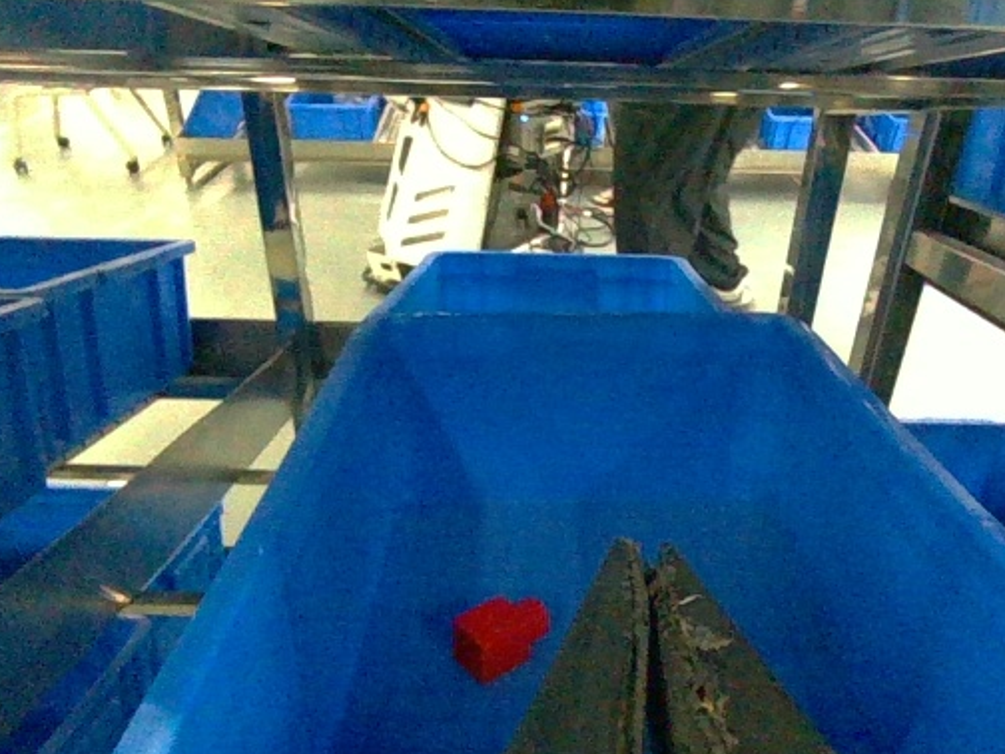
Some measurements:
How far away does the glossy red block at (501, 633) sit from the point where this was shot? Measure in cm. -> 48.0 centimetres
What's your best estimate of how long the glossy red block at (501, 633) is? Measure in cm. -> 6.6 centimetres
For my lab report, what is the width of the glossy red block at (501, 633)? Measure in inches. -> 1.7 inches
